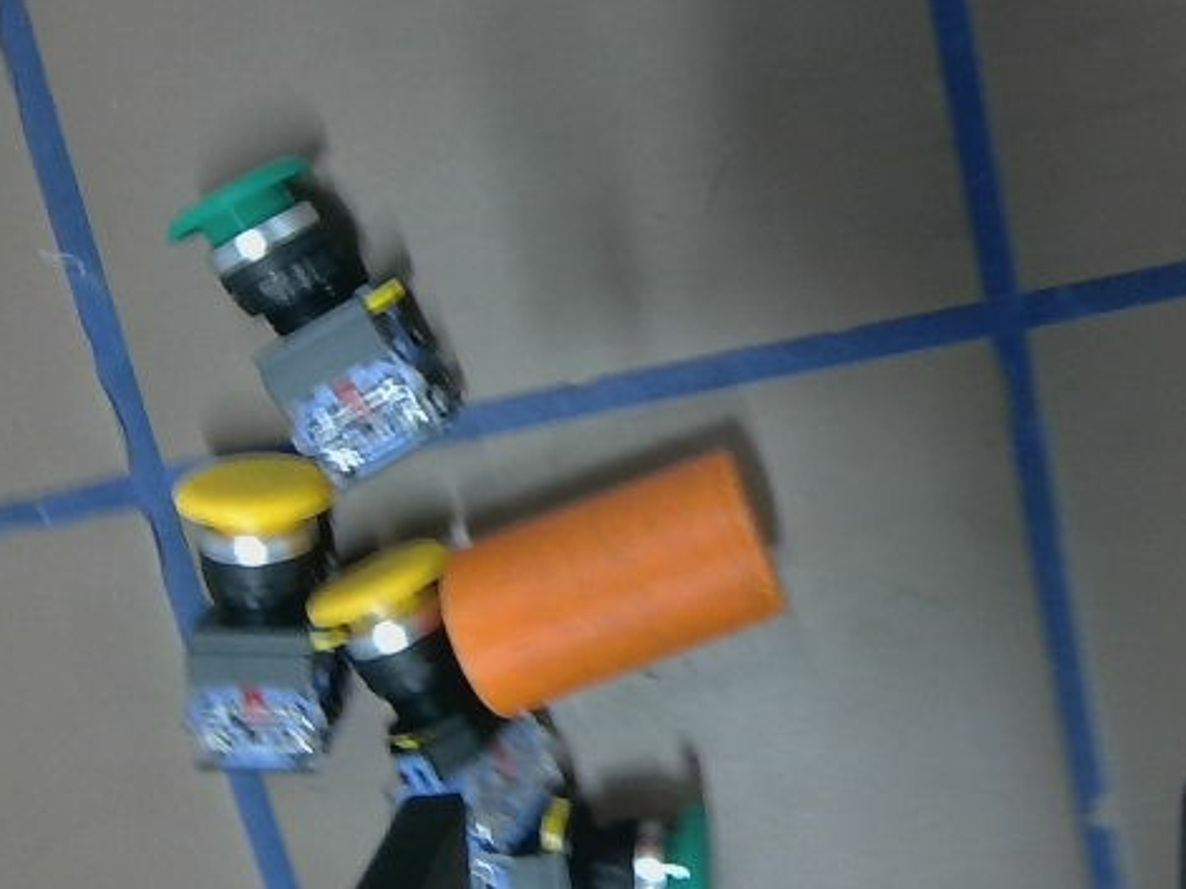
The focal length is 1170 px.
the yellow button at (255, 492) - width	2.0 cm
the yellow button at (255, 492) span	3.8 cm
